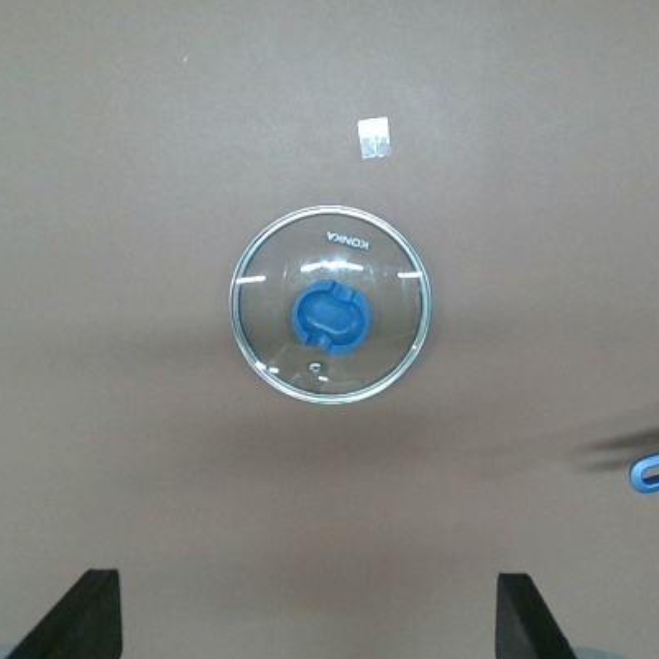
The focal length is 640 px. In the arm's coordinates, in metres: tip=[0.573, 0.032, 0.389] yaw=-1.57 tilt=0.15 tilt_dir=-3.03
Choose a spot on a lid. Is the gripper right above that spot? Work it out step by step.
Lid: at (331, 291)
Spot straight below the gripper: (330, 320)
Error right in the picture ~ 0.001 m
Error up in the picture ~ 0.022 m
Picture right, in the arm's axes = (cos(yaw), sin(yaw)) = (cos(-1.57), sin(-1.57)) = (0.001, -1.000)
Picture up, in the arm's axes = (-sin(yaw), cos(yaw)) = (1.000, 0.001)
Move = error right * picture right + error up * picture up = 0.001 * (0.001, -1.000) + 0.022 * (1.000, 0.001) = (0.022, -0.001) m
New position = tip + move = (0.573, 0.032) + (0.022, -0.001) = (0.595, 0.031) m
Length of the move = sqrt(0.022**2 + (-0.001)**2) = 0.022 m
Lined up (within 0.02 m)? 0.022 >= 0.02, so no
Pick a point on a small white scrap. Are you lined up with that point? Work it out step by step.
Small white scrap: at (373, 130)
Spot straight below the gripper: (330, 320)
Error right in the picture ~ 0.039 m
Error up in the picture ~ 0.147 m
Picture right, in the arm's axes = (cos(yaw), sin(yaw)) = (cos(-1.57), sin(-1.57)) = (0.001, -1.000)
Picture up, in the arm's axes = (-sin(yaw), cos(yaw)) = (1.000, 0.001)
Move = error right * picture right + error up * picture up = 0.039 * (0.001, -1.000) + 0.147 * (1.000, 0.001) = (0.147, -0.039) m
New position = tip + move = (0.573, 0.032) + (0.147, -0.039) = (0.720, -0.007) m
Length of the move = sqrt(0.147**2 + (-0.039)**2) = 0.152 m
Lined up (within 0.02 m)? 0.152 >= 0.02, so no
